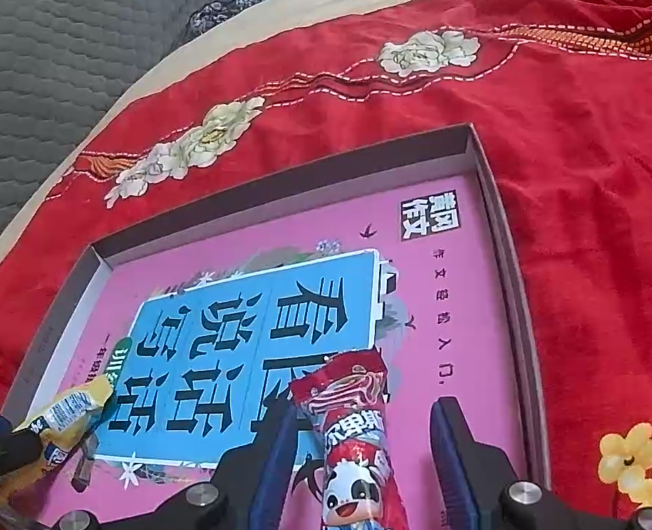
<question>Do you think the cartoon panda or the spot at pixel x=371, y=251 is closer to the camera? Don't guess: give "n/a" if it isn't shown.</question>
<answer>The cartoon panda</answer>
